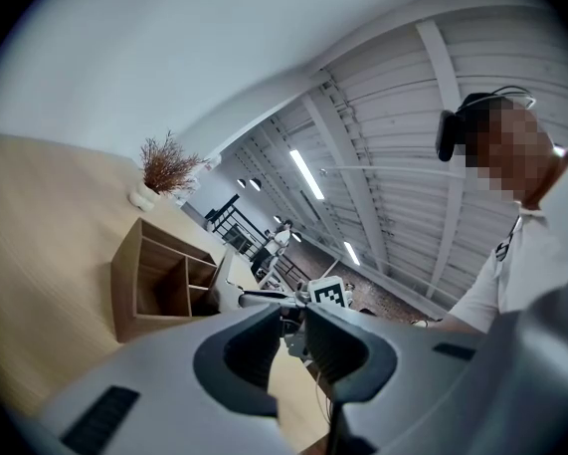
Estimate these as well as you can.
Which one is deeper in the image, pixel <351, 229> or pixel <164, 213>? Reply in plain English. It's pixel <351, 229>.
Pixel <364, 245> further away than pixel <387, 154>? yes
what's the real distance pixel <351, 229> to pixel <351, 160>
I need it in feet. Reply in plain English. That's roughly 8.5 feet.
From the camera, how far is pixel <388, 159>? I need it in feet. Reply in plain English. Maybe 5.8 feet.
Calculate the distance from pixel <364, 245> to pixel <164, 213>. I need it in feet. Reply in plain English. The distance is about 15.4 feet.
depth from camera for pixel <322, 134>
I need it in feet. Reply in plain English. Pixel <322, 134> sits about 6.3 feet away.
